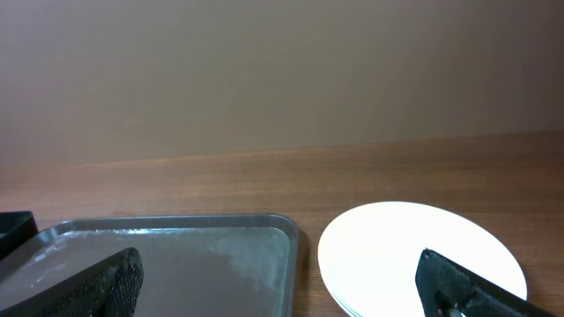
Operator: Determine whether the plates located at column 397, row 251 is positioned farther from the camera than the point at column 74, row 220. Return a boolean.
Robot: false
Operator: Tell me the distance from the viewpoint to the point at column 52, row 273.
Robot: 36.9 cm
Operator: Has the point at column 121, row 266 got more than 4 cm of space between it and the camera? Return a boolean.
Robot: true
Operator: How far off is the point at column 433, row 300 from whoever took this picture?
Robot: 8.5 cm
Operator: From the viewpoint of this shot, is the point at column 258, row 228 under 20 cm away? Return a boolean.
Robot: false
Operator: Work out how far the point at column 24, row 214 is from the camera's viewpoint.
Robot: 43.7 cm
